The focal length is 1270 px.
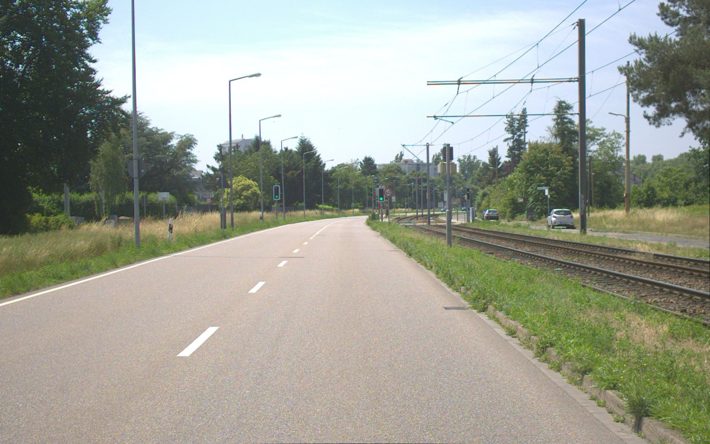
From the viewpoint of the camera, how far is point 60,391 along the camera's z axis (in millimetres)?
9942

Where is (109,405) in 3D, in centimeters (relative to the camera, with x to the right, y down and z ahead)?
(-176, 135, 917)

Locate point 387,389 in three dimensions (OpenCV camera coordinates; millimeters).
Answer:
(280, 1367, 10181)

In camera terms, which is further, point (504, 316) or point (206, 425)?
point (504, 316)

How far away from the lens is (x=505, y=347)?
1305cm

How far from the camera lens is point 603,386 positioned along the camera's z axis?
9643 millimetres

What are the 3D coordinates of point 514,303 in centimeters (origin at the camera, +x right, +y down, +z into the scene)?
(208, 110, 1622)

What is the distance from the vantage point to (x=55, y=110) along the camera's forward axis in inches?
2751

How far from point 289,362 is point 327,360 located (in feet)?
1.25

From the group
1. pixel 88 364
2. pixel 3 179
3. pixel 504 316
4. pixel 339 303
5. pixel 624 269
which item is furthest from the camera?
pixel 3 179

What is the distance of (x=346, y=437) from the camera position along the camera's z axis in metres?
8.11

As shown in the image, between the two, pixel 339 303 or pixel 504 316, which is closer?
pixel 504 316

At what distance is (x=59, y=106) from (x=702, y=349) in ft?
185

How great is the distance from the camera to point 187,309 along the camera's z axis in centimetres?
1753

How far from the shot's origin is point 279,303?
18394mm

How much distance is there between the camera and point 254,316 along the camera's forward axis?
16.3 meters

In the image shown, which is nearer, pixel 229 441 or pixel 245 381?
pixel 229 441

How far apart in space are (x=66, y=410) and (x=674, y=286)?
17764 mm

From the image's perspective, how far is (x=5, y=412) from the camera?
348 inches

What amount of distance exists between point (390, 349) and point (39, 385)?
3914 millimetres

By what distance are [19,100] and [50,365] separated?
54625 mm

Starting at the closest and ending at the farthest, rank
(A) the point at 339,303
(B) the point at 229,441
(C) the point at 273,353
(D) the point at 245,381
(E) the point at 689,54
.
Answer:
(B) the point at 229,441, (D) the point at 245,381, (C) the point at 273,353, (A) the point at 339,303, (E) the point at 689,54

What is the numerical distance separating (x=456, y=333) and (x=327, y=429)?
20.6 feet
